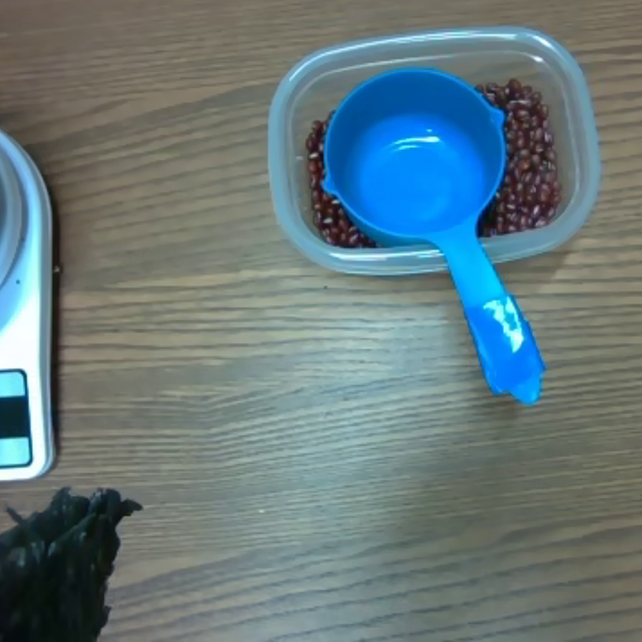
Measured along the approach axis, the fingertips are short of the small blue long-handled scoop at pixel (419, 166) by 0.260 metres.
